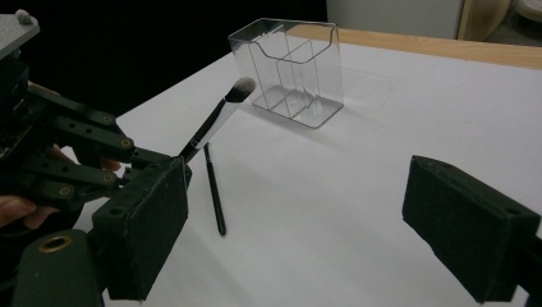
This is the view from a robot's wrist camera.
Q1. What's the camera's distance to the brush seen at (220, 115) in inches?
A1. Approximately 5.1 inches

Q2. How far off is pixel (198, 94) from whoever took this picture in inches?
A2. Approximately 18.7 inches

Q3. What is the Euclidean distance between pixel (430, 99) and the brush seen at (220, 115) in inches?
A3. Approximately 11.2 inches

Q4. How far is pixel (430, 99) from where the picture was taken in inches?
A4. Approximately 12.6 inches

